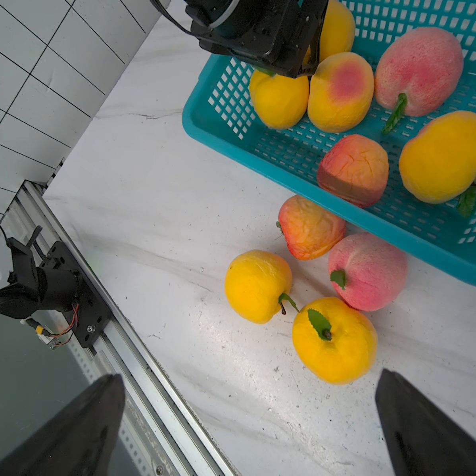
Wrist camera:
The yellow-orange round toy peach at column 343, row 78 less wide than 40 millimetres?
No.
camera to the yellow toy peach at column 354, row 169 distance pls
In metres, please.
0.273 metres.
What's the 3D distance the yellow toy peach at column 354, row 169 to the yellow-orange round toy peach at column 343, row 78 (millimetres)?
100 millimetres.
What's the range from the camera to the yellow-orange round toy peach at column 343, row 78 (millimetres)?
292 millimetres.
